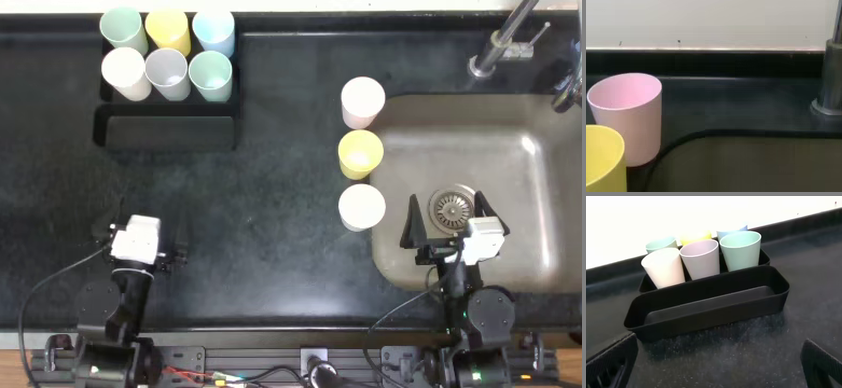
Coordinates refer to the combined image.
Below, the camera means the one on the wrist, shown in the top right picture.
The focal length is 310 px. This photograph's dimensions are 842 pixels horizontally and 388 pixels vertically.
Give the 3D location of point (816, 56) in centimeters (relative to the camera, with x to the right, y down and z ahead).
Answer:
(15.8, -6.2, 48.0)

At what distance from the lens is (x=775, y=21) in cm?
47.7

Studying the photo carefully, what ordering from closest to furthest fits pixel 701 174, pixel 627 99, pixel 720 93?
pixel 627 99
pixel 701 174
pixel 720 93

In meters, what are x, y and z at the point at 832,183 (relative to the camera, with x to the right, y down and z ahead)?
(0.147, 0.109, 0.394)

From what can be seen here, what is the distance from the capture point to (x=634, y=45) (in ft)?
1.673

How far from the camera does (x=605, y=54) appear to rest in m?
0.504

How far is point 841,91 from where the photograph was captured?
40.3 cm

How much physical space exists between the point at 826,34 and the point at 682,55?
230mm

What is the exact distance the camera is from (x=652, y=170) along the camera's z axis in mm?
331

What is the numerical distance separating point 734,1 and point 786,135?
0.711ft

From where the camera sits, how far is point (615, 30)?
499 millimetres

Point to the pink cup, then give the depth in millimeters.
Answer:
[627,116], 296 millimeters

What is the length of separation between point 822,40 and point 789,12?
0.236ft

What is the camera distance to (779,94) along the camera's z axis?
0.464m

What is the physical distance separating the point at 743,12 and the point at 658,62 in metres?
0.160

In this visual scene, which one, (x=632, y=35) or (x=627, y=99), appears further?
(x=632, y=35)

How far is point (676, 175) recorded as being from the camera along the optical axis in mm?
368

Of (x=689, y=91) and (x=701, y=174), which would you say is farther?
(x=689, y=91)
